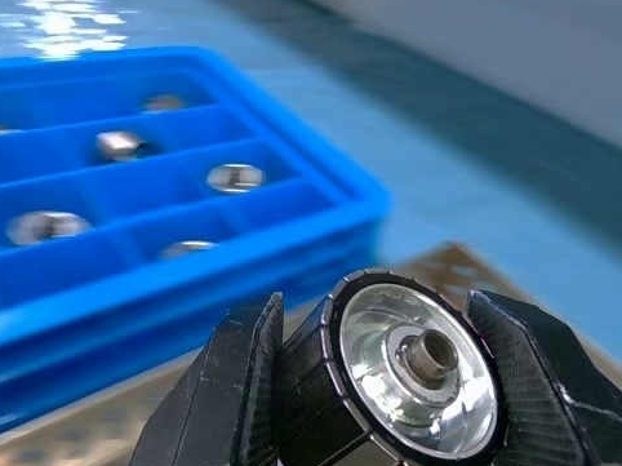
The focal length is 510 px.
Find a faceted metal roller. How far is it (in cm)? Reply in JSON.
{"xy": [392, 421], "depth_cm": 7.4}
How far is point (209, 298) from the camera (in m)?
0.199
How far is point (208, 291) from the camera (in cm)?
19.8
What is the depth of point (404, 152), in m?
0.414
